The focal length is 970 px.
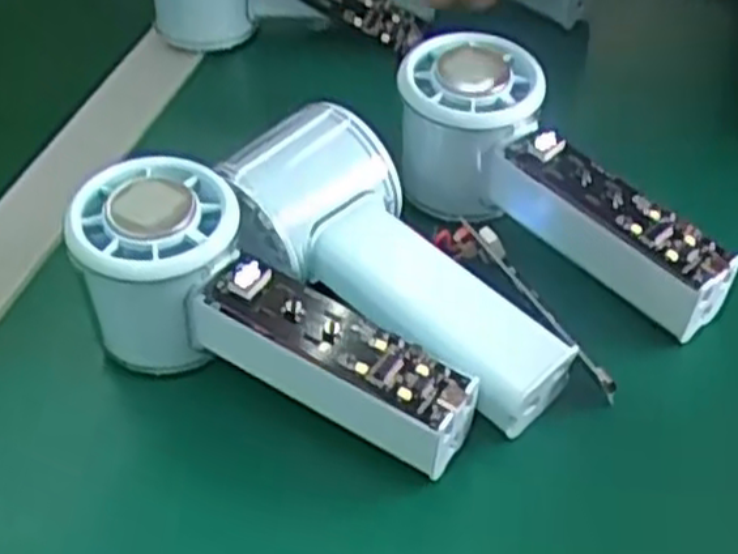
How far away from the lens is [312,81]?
51.0cm

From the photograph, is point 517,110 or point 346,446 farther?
point 517,110

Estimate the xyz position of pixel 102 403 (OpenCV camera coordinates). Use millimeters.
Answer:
(-102, 48, 374)

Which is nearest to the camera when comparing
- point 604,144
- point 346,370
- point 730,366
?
point 346,370

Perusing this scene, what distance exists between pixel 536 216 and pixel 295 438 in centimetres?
12.9

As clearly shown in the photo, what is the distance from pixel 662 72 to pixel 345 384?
376mm

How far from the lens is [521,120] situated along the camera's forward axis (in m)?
0.374

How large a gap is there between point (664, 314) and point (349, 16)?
0.768ft

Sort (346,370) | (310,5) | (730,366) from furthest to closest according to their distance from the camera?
(310,5) → (730,366) → (346,370)

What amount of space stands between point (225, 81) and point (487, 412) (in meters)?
0.267

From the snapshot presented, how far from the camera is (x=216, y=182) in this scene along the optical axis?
342mm

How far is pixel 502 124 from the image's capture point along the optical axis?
36.8 centimetres

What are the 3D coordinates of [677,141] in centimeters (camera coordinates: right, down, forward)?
(20.6, -9.0, 64.1)

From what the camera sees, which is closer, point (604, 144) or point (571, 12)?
point (571, 12)

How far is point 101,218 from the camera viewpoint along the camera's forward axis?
329 millimetres

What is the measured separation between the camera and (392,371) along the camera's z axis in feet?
1.007

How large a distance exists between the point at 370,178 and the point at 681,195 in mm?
376

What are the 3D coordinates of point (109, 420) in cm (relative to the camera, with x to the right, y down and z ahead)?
(-10.0, 5.5, 37.7)

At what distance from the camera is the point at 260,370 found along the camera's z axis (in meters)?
0.332

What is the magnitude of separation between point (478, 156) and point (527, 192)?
2.4 cm

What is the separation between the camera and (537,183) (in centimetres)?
37.0

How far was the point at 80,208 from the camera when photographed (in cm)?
33.1

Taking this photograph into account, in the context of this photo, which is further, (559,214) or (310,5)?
(310,5)
